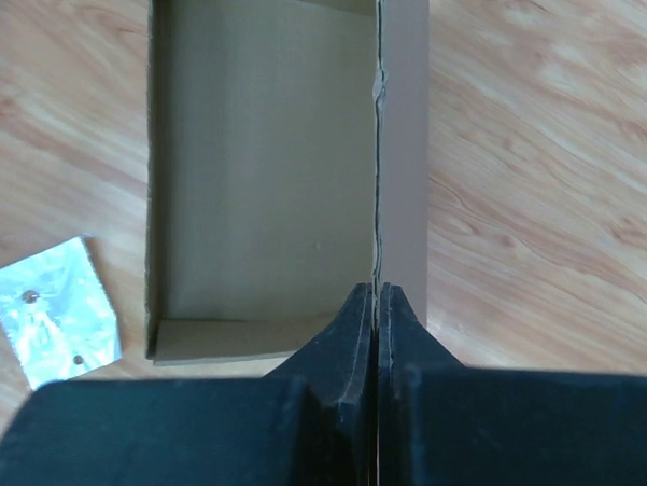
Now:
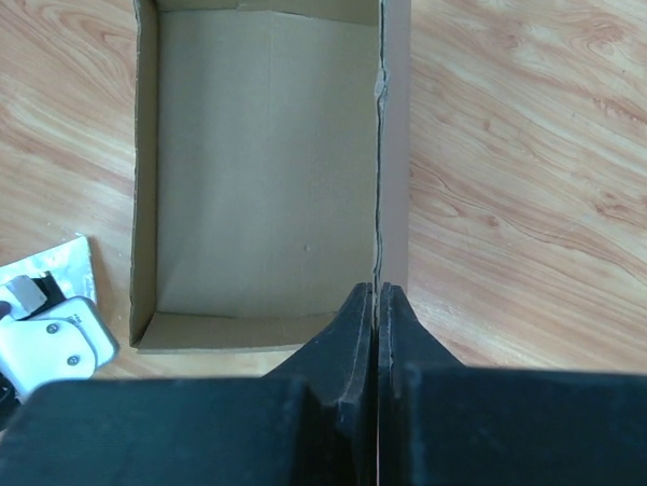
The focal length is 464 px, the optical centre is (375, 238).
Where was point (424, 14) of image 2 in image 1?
[451, 26]
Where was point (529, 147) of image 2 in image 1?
[548, 167]
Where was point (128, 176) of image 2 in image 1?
[140, 177]
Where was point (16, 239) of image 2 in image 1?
[24, 236]
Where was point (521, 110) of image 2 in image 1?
[543, 130]
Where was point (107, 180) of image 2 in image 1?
[118, 181]
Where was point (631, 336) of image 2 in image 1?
[640, 363]
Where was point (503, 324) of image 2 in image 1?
[512, 345]
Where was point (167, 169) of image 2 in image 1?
[180, 173]
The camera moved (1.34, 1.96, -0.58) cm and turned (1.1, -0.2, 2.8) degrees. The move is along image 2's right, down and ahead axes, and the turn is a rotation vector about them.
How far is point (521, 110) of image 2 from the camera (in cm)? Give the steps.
Same point in image 1: (543, 130)
Lens distortion: small
Corrected for the turn = (543, 130) rotated by (-1.1, 0.2, -2.8) degrees = (539, 131)
Disparity in y = 131 − 110 = 21 px
Pixels from centre = 131 − 238 = -107 px
Depth = (focal length × move down − pixels from centre × move ahead) / disparity = (464 × 1.96 − (-107) × (-0.58)) / 21 = (909.44 − 62.06) / 21 = 847.38 / 21 = 40.4 cm
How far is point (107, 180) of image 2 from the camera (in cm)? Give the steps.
Same point in image 1: (118, 181)
Lens distortion: small
Corrected for the turn = (118, 181) rotated by (-1.1, 0.2, -2.8) degrees = (118, 203)
Disparity in y = 203 − 180 = 23 px
Pixels from centre = 203 − 238 = -35 px
Depth = (focal length × move down − pixels from centre × move ahead) / disparity = (464 × 1.96 − (-35) × (-0.58)) / 23 = (909.44 − 20.3) / 23 = 889.14 / 23 = 38.7 cm
